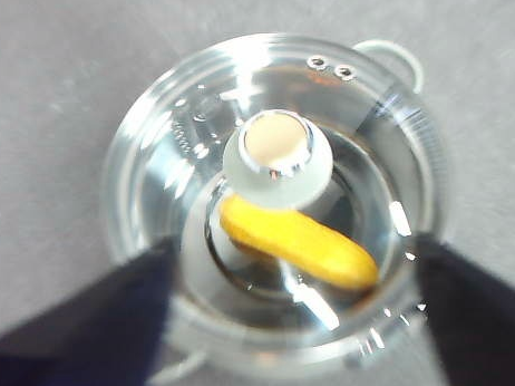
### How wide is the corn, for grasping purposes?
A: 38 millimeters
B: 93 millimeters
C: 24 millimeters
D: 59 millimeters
A

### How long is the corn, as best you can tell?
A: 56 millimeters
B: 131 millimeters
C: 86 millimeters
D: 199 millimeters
B

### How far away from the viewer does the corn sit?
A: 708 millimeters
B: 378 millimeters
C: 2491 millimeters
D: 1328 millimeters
B

